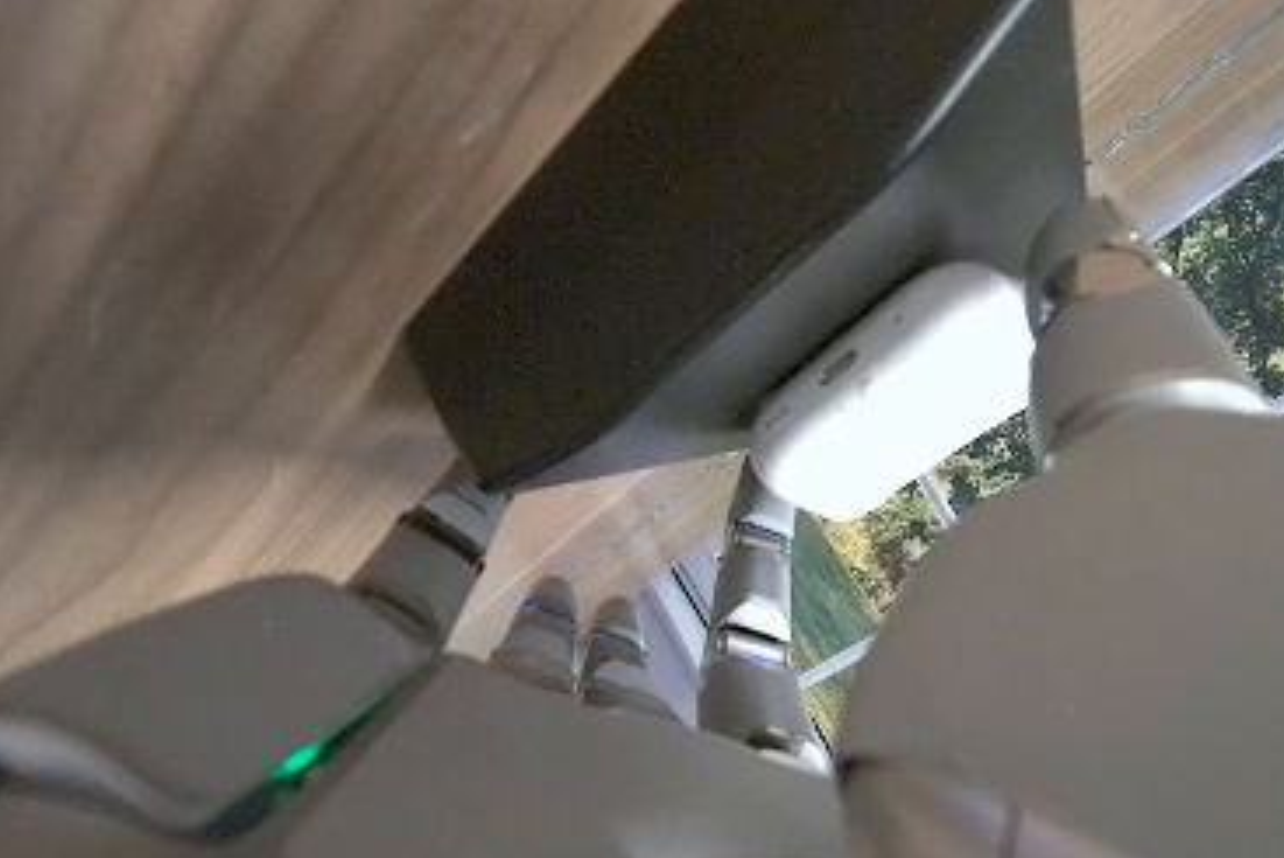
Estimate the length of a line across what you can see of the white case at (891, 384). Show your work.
Real size ≈ 2.9 cm
Opposite edges: (855, 331), (942, 458)
Size in pixels = sqrt((942 - 855)^2 + (458 - 331)^2) = 154 px
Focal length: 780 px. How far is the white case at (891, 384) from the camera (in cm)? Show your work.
Distance from the camera = focal length * real size / size in pixels = 780 * 2.9 / 154 = 14.7 cm
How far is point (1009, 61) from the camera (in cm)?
9.2
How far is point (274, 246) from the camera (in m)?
0.097
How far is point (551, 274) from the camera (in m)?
0.115
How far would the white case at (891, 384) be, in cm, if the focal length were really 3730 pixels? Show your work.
Distance from the camera = focal length * real size / size in pixels = 3730 * 2.9 / 154 = 70.2 cm
